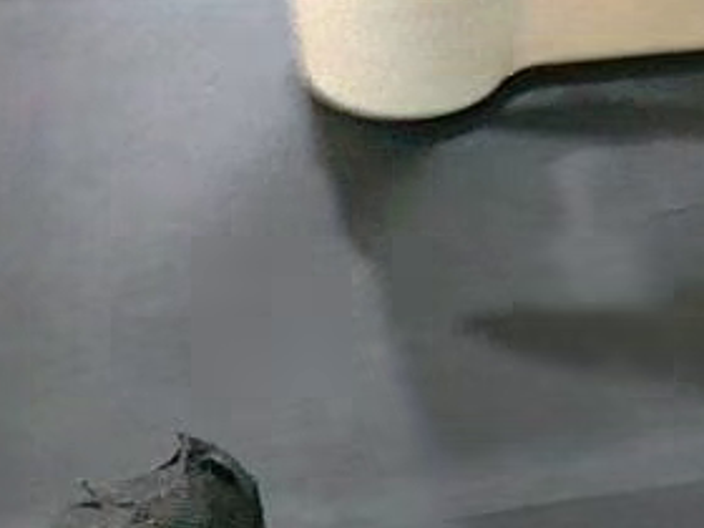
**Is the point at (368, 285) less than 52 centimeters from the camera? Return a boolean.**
true

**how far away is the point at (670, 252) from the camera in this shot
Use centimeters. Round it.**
I'd say 26 centimeters.

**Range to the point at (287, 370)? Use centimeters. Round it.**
The point at (287, 370) sits about 23 centimeters away.

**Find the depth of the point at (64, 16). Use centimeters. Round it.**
It's roughly 36 centimeters from the lens.

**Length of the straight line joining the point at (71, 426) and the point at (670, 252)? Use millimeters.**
About 148 millimeters, straight-line.

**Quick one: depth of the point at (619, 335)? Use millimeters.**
Estimated at 235 millimeters.

